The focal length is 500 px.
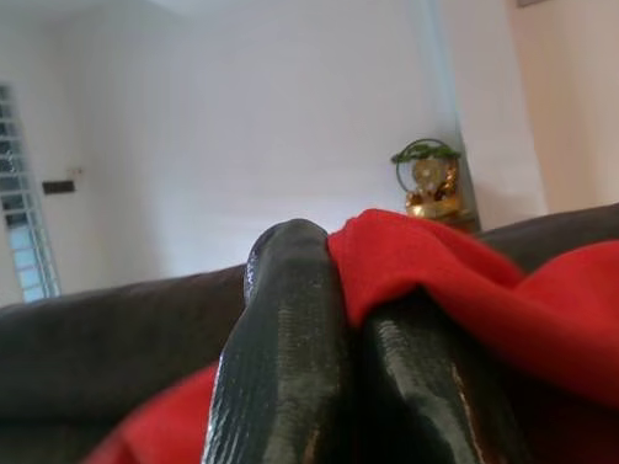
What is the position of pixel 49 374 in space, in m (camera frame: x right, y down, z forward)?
(-0.418, 0.229, 0.810)

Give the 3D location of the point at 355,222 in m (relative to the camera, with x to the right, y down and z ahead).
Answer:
(0.007, -0.002, 0.081)

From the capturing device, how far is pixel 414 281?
64 millimetres

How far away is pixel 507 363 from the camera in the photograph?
2.52 inches

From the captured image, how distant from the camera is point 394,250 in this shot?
0.070 m

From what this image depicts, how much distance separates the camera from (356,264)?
0.231ft

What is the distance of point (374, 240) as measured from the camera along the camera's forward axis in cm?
7.3

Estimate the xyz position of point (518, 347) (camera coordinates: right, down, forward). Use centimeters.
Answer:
(2.6, 1.4, 6.3)

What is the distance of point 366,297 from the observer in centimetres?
6.4

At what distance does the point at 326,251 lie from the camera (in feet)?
0.247

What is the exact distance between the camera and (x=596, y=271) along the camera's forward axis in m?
0.080

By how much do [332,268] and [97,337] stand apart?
0.815 metres

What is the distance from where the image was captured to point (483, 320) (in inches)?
2.44
